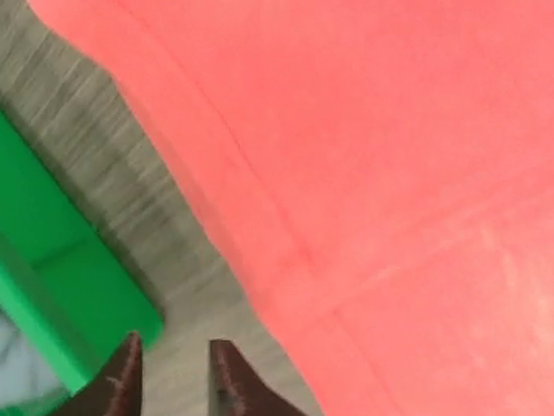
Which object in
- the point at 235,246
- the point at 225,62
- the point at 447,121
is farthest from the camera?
the point at 235,246

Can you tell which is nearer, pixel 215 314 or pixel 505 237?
pixel 505 237

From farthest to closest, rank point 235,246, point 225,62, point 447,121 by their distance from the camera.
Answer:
point 235,246 → point 225,62 → point 447,121

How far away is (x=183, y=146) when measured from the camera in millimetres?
212

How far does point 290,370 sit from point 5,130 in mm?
144

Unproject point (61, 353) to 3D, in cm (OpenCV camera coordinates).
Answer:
(-6.8, 4.5, 18.1)

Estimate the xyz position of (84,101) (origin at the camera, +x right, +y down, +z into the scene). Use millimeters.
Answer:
(-71, -40, 223)

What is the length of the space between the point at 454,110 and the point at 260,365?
0.380ft

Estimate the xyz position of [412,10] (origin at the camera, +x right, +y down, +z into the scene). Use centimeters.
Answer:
(3.5, -5.1, 17.1)

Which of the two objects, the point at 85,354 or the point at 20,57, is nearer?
the point at 85,354

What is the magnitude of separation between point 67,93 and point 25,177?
0.116 ft

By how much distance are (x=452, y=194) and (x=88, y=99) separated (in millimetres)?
130

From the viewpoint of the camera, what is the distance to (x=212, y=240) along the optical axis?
8.69 inches

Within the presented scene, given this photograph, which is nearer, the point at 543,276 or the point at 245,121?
the point at 543,276

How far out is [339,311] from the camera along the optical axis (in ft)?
0.687

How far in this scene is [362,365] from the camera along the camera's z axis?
0.213 metres

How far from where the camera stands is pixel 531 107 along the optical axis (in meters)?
0.167

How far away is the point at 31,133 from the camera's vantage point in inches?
9.35

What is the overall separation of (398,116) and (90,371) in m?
0.120

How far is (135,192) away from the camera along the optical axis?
0.227m

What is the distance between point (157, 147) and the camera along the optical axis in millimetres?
217

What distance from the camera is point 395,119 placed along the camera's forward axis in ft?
0.596
